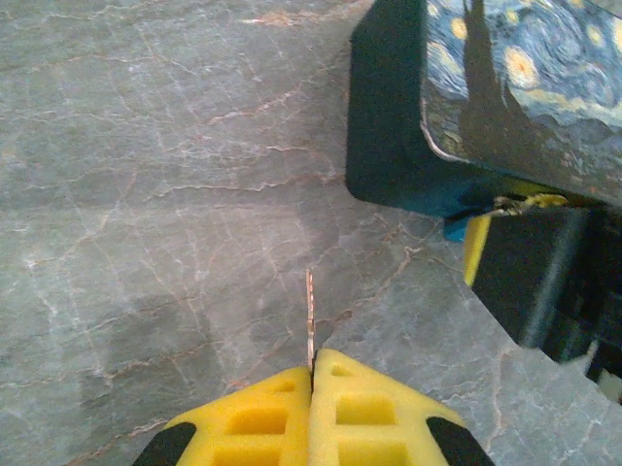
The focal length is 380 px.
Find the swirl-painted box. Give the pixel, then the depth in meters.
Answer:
[515, 78], 0.187 meters

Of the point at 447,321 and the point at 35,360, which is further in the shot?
the point at 447,321

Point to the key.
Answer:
(309, 316)

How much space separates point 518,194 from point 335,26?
15.5 centimetres

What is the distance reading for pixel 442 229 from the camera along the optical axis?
0.25 metres

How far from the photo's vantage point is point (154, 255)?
0.586ft

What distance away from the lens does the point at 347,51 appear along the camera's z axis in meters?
0.25

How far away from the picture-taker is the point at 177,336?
0.18 metres

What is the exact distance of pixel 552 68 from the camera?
20.0cm

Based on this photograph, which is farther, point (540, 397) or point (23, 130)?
point (540, 397)

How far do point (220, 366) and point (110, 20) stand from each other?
0.18m

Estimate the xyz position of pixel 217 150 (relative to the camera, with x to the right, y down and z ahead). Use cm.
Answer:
(-4.7, -4.4, 20.0)

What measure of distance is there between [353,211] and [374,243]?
0.02 meters

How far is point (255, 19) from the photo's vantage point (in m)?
0.23

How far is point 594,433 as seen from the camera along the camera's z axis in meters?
0.26

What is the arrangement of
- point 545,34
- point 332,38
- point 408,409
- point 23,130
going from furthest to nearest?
point 332,38, point 545,34, point 23,130, point 408,409

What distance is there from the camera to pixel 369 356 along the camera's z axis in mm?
210

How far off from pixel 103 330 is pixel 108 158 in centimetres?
7.9

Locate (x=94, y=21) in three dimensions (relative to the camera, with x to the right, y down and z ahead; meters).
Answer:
(-0.106, -0.106, 0.189)

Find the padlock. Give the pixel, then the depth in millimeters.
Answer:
(454, 229), 239 millimeters
